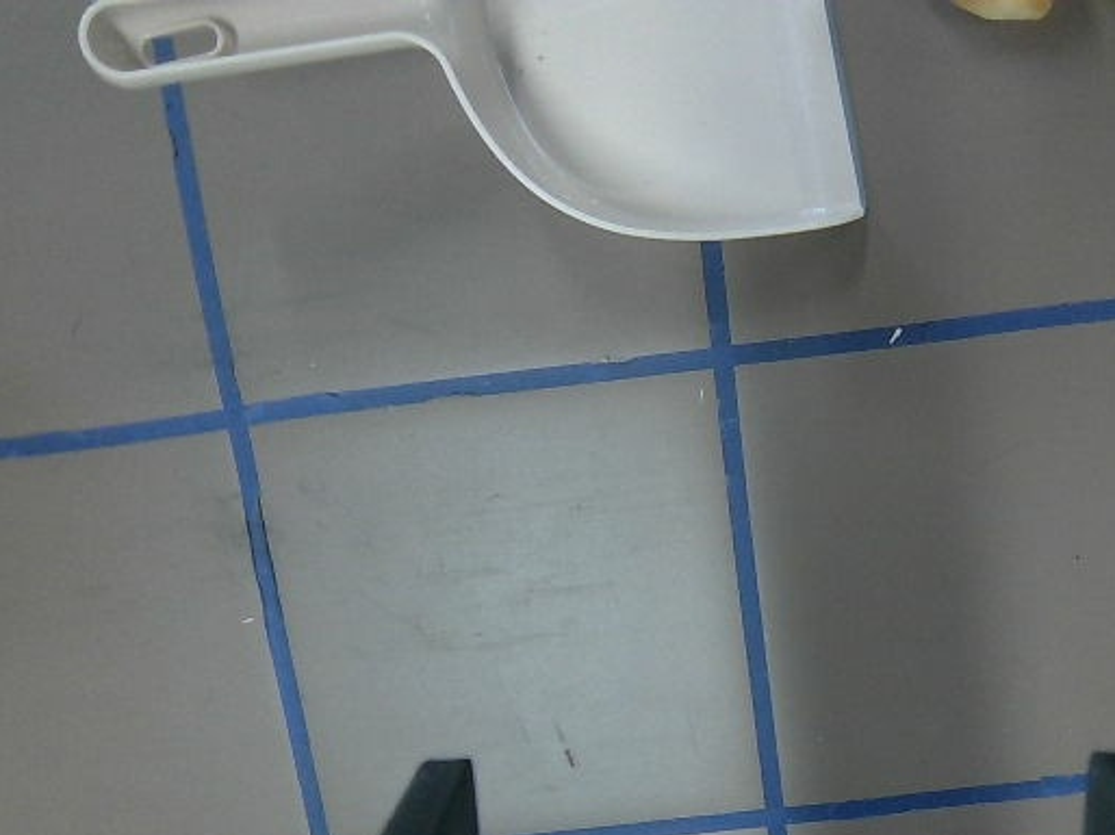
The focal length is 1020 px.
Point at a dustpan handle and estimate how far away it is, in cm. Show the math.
Position in the image: (228, 37)
Opposite edges: (81, 43), (424, 43)
Apparent size = 424 - 81 = 343 px
True size ~ 12.2 cm
Depth = focal length * true size / apparent size = 1020 * 12.2 / 343 = 36.3 cm
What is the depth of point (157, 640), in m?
0.51
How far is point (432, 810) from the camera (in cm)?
12.5
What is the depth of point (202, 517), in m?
0.50
